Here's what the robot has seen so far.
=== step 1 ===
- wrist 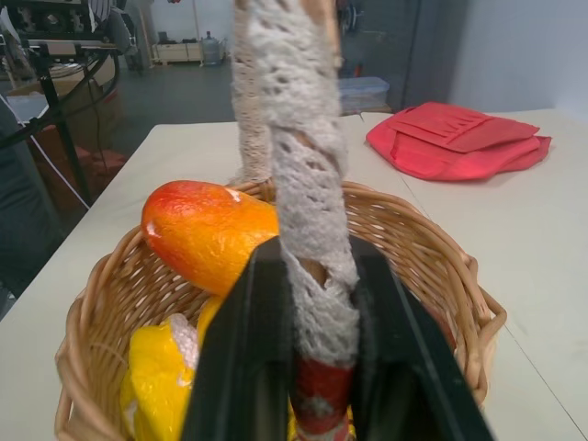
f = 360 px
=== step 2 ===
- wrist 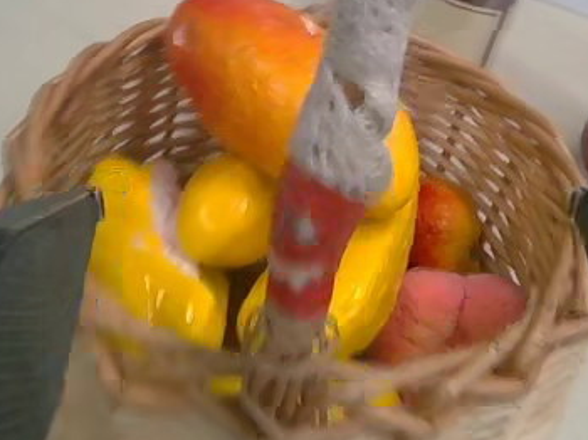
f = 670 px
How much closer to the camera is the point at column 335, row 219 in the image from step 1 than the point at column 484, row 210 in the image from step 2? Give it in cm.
20.9 cm
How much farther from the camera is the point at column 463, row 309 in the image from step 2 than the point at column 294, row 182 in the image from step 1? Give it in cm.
16.7 cm
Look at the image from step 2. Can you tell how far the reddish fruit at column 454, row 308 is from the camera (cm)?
approx. 23.0 cm
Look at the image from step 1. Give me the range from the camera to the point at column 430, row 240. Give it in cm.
approx. 22.3 cm
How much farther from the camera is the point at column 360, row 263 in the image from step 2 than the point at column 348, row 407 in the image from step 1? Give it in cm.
14.6 cm
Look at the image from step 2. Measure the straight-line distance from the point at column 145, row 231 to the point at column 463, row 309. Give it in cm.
approx. 11.1 cm
